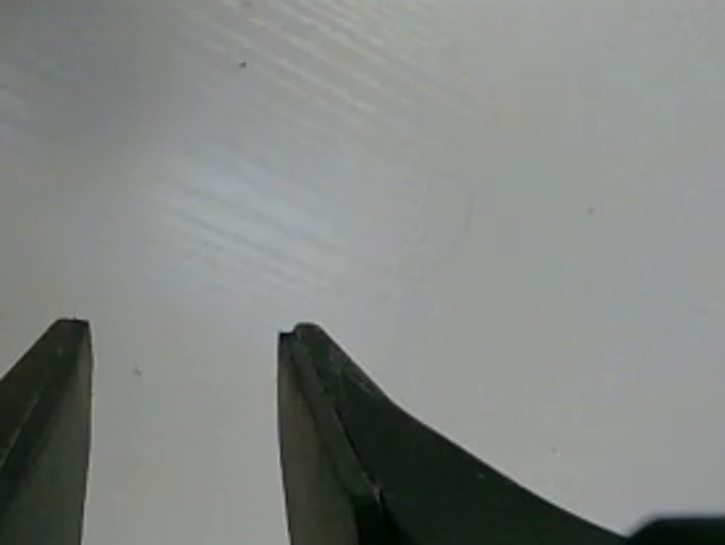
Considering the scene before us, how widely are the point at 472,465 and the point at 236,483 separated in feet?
0.744

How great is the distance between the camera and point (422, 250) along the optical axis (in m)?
0.276

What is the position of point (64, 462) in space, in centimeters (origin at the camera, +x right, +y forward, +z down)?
(-3.5, 11.8, 2.2)

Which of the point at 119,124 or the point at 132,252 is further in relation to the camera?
the point at 132,252

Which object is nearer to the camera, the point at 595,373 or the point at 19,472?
the point at 19,472

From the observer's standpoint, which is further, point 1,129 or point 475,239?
point 475,239

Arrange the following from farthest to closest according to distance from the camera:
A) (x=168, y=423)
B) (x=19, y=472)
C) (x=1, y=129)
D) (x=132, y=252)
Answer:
(x=168, y=423) > (x=132, y=252) > (x=1, y=129) > (x=19, y=472)

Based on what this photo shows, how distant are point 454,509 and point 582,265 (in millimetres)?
213

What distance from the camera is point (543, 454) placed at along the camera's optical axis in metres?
0.327

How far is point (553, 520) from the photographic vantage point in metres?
0.082

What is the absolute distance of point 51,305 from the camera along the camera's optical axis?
10.38 inches

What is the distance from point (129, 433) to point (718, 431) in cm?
17.7

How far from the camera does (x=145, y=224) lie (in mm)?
256

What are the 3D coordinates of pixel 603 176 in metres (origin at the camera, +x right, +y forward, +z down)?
(0.060, 0.274, -0.025)

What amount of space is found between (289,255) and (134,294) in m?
0.042

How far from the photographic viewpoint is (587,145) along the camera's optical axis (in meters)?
0.267

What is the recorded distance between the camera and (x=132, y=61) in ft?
0.757

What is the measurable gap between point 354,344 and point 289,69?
3.35 inches

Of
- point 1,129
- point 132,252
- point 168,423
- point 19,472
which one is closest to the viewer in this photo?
point 19,472

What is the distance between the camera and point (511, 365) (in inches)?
12.00

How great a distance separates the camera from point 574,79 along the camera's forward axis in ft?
0.841

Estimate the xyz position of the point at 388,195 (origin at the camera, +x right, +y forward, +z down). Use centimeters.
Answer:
(0.6, 26.5, -2.0)

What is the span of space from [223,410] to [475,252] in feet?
0.272
